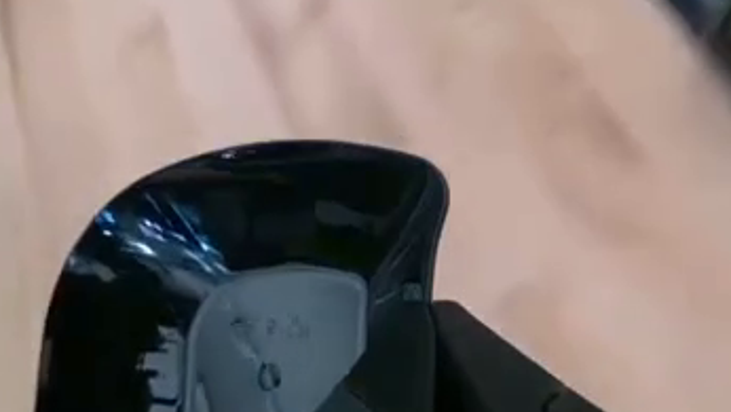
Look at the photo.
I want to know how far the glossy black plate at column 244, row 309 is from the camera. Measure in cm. about 13.2 centimeters
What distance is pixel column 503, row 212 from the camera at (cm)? about 31.5 centimeters
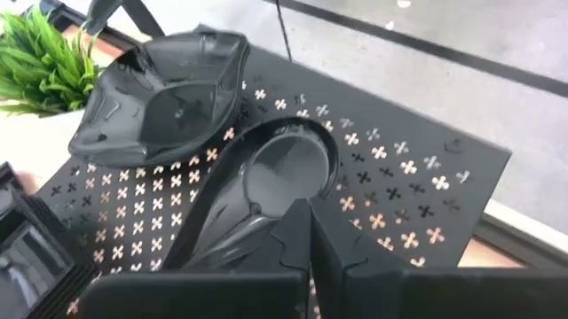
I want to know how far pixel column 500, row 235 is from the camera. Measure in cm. about 22.8 centimeters
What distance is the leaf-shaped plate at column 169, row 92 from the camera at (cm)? about 17.5 centimeters
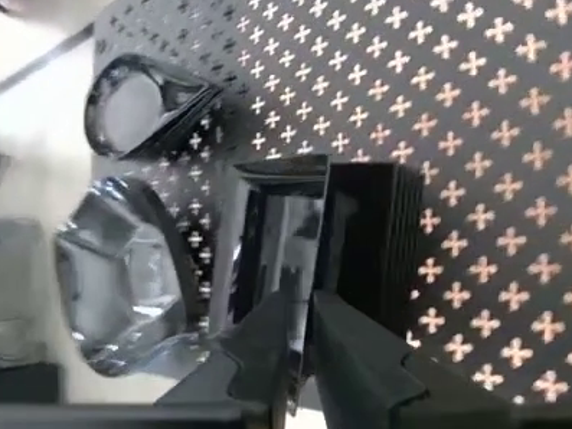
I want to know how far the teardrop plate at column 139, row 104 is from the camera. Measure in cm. about 24.1 centimeters
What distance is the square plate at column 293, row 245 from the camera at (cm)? about 16.1 centimeters
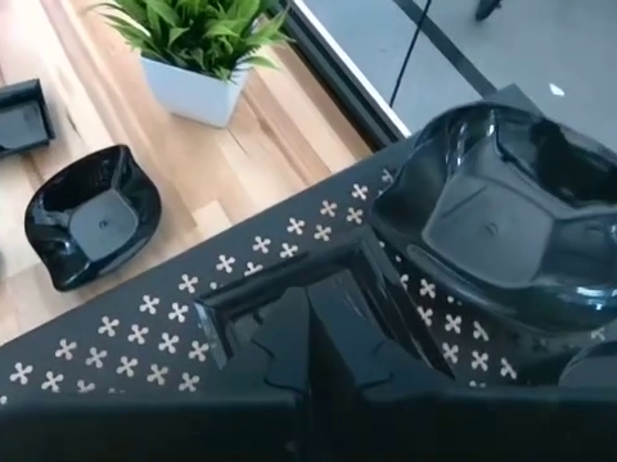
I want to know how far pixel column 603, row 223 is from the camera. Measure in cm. about 16.7 centimeters
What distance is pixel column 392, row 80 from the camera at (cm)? about 145.9 centimeters
